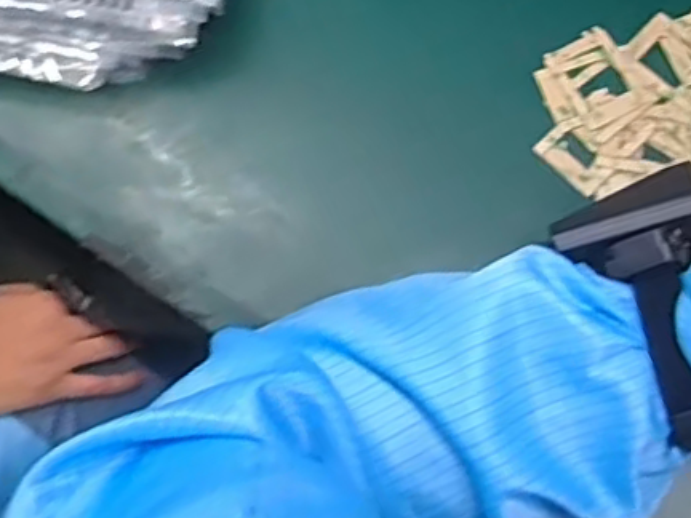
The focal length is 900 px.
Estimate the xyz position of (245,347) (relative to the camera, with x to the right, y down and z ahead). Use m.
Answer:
(-0.040, 0.037, 0.396)

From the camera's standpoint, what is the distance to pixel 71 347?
0.672 m

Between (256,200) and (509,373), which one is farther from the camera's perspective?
(256,200)

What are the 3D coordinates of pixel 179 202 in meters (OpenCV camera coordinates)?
(-0.084, -0.031, 0.489)

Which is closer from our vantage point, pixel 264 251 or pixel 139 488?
pixel 139 488

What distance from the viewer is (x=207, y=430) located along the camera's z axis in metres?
0.337

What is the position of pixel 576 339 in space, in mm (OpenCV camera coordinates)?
(91, 32, 347)

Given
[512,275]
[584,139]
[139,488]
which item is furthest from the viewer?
[584,139]

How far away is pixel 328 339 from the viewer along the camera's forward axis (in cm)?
37.7

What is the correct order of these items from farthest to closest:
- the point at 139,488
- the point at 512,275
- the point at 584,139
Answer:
the point at 584,139 > the point at 512,275 > the point at 139,488

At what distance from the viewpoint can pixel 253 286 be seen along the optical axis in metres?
0.466

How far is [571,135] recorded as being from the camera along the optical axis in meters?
0.464

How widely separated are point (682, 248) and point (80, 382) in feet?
1.492

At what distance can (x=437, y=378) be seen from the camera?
1.145 feet

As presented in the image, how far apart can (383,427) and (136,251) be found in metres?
0.178

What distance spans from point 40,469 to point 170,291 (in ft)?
0.438

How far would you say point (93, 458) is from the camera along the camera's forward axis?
352 millimetres

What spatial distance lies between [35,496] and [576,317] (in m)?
0.206

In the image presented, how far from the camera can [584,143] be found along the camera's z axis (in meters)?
0.462

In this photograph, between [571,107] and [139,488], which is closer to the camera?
[139,488]

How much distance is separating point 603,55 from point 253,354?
0.250m

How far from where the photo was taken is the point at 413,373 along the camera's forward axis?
1.155 ft

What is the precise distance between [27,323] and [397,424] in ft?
1.259
